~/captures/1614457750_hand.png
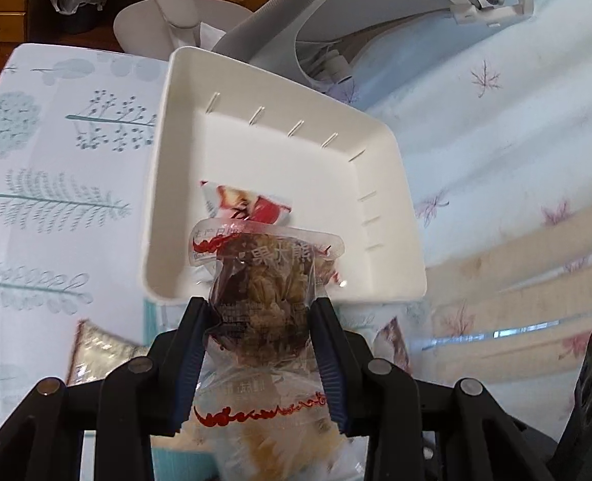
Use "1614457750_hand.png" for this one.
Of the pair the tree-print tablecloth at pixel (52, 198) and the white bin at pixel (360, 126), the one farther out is the white bin.
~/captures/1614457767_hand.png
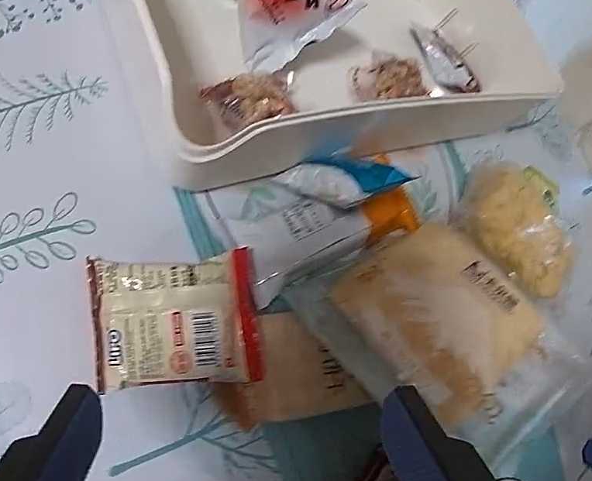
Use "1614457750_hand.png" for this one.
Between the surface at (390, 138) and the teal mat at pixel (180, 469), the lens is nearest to the teal mat at pixel (180, 469).
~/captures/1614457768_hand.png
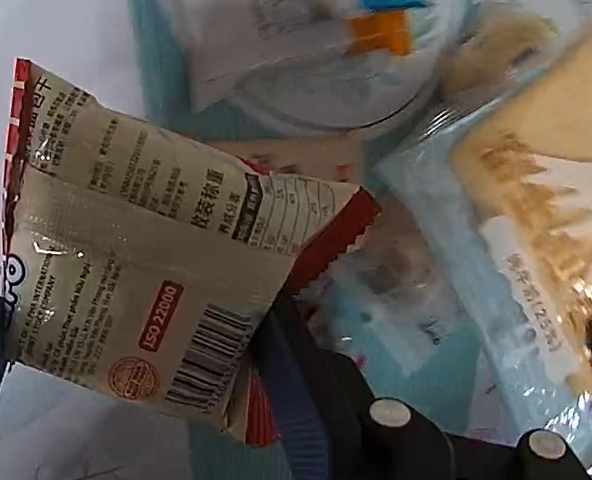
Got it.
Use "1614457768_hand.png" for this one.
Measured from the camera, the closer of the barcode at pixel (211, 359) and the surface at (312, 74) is the barcode at pixel (211, 359).
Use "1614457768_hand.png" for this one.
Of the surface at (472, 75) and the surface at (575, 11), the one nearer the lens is the surface at (472, 75).
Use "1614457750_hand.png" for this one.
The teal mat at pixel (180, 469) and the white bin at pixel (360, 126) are 46.6 centimeters apart.
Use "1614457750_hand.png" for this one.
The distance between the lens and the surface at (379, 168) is 44.3 centimeters.
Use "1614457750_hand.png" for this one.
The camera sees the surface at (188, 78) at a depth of 29.8 centimeters.
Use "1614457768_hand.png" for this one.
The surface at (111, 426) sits 25.9 centimeters from the camera.
